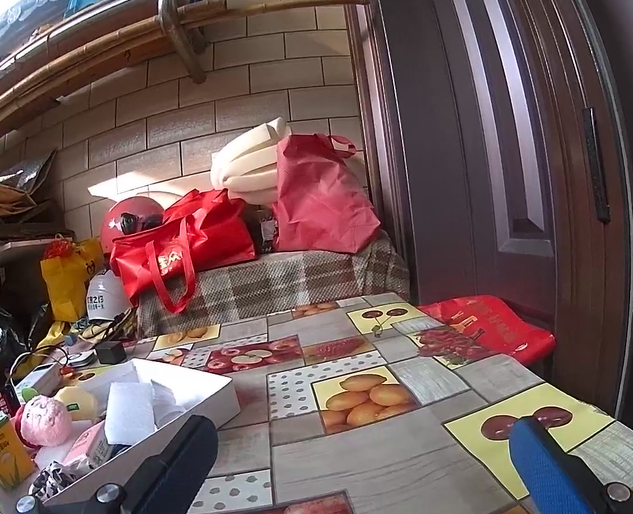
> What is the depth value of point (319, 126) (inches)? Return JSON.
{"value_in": 48.4}
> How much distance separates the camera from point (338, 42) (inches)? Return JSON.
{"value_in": 47.9}
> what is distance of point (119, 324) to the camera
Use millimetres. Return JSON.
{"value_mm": 920}
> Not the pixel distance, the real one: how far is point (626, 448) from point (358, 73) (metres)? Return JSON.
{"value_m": 1.175}
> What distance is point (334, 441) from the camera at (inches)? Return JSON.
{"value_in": 11.3}
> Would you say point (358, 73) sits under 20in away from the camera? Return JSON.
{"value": false}
